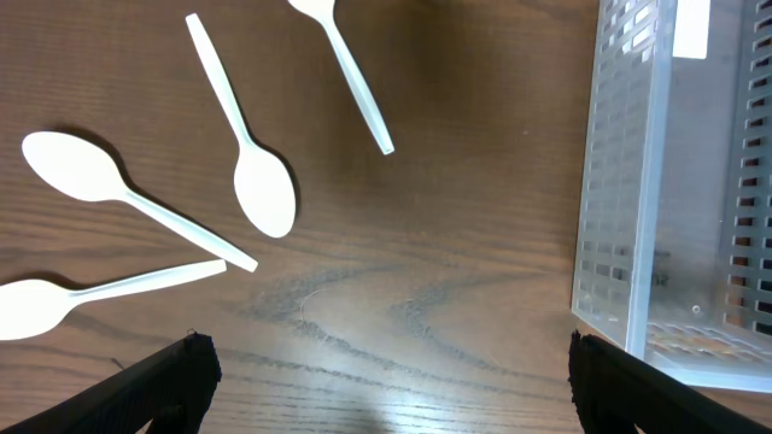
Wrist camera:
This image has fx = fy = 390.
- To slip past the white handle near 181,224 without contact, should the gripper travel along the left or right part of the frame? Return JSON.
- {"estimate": "right"}
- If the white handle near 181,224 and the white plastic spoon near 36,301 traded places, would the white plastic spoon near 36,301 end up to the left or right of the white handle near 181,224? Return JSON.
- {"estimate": "right"}
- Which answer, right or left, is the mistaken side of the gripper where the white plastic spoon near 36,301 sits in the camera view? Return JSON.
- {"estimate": "right"}
